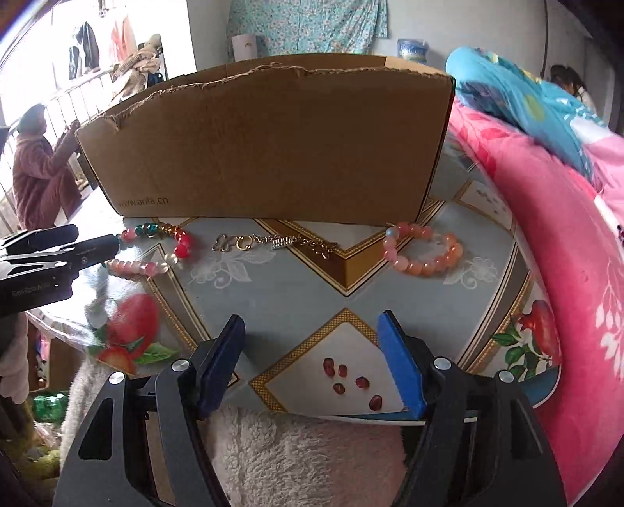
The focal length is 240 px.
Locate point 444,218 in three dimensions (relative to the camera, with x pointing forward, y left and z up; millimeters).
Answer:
(173, -111, 32)

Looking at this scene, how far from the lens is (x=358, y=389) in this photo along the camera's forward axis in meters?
0.103

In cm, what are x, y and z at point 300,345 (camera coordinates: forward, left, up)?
(11.9, 0.4, -4.6)

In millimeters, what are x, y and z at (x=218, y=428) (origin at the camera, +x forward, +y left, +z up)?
(104, 52, -97)

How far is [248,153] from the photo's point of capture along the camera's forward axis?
0.137m

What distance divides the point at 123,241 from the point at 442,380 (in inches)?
10.09

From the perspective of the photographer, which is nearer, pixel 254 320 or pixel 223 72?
pixel 254 320

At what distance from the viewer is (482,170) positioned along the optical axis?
23.2 centimetres

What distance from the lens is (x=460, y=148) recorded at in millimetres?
259

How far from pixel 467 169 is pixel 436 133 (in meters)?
0.161

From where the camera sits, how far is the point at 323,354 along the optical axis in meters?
0.116

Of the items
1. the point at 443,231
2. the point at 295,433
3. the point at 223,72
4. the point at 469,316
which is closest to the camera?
the point at 295,433

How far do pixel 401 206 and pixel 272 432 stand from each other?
0.161 meters

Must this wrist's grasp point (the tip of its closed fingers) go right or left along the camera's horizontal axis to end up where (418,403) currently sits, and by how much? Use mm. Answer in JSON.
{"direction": "right", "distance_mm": 33}

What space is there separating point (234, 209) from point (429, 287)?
0.498ft

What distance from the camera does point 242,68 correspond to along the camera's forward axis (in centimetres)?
25.2

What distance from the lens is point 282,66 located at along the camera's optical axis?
92mm

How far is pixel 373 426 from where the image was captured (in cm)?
10.1

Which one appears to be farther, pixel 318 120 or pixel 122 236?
pixel 122 236

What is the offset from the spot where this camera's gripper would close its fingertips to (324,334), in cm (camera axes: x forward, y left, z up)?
(-0.7, -0.7, -0.4)

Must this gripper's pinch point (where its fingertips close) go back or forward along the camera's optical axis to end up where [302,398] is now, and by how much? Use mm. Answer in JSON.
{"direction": "back", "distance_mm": 28}

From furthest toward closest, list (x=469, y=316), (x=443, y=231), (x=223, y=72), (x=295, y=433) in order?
1. (x=223, y=72)
2. (x=443, y=231)
3. (x=469, y=316)
4. (x=295, y=433)

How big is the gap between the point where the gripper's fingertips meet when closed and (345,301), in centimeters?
2.4

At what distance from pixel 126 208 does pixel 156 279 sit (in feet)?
0.355

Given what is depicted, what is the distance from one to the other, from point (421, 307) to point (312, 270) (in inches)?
2.80

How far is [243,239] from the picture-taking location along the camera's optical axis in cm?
17.1

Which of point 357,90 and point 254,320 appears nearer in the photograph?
point 357,90
